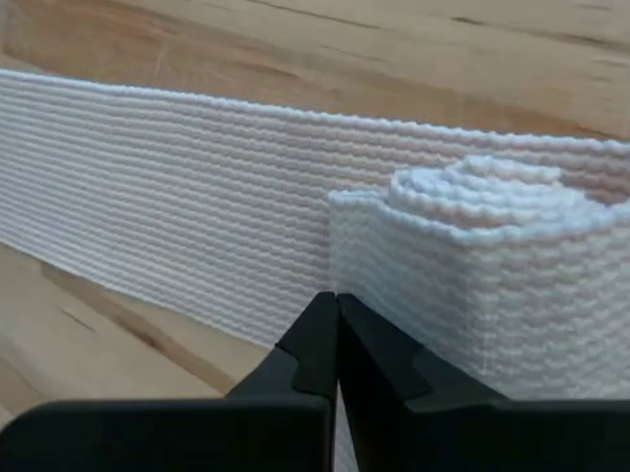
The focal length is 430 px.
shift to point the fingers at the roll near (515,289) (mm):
right 33, then up 16
